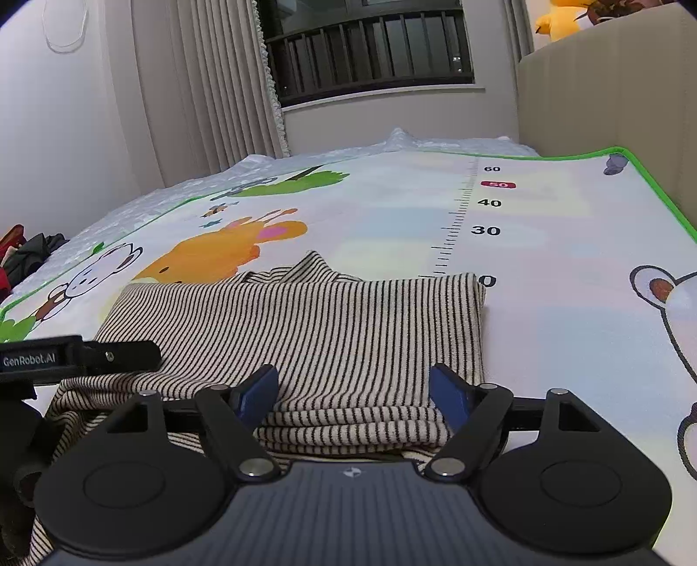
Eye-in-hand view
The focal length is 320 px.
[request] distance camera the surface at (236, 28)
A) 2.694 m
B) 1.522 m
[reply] B
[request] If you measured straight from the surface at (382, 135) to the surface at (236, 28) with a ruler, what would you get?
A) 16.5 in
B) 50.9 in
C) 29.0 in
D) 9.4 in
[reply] B
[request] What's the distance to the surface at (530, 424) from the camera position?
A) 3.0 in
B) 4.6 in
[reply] A
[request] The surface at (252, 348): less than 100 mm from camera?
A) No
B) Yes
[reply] A
